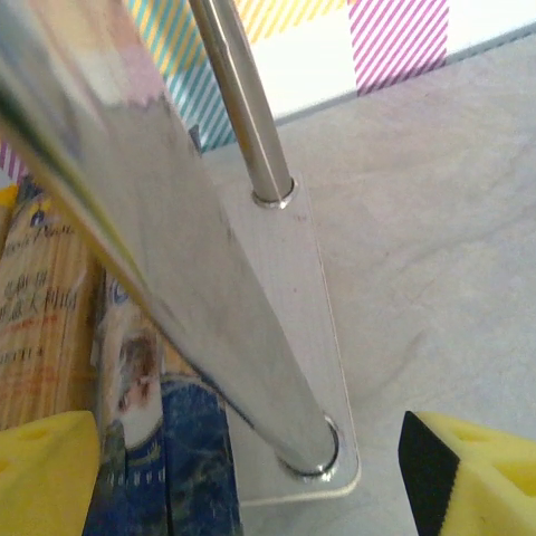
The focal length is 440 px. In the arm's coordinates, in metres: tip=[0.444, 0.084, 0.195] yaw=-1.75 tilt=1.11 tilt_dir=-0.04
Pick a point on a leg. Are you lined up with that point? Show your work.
Leg: pixel (247, 106)
Going straight down, the gripper lands at: (344, 526)
Gap right in the picture ≈ -0.009 m
Gap up in the picture ≈ 0.172 m
Picture right, in the arm's axes = (cos(yaw), sin(yaw)) = (cos(-1.75), sin(-1.75)) = (-0.178, -0.984)
Picture up, in the arm's axes = (-sin(yaw), cos(yaw)) = (0.984, -0.178)
Move = gap right × picture right + gap up × picture up = -0.009 × (-0.178, -0.984) + 0.172 × (0.984, -0.178) = (0.171, -0.022) m
Target = tip + move = (0.444, 0.084) + (0.171, -0.022) = (0.615, 0.062) m
Distance to move = √(0.171² + (-0.022)²) = 0.172 m
Lined up (within 0.02 m)? 0.172 ≥ 0.02, so no
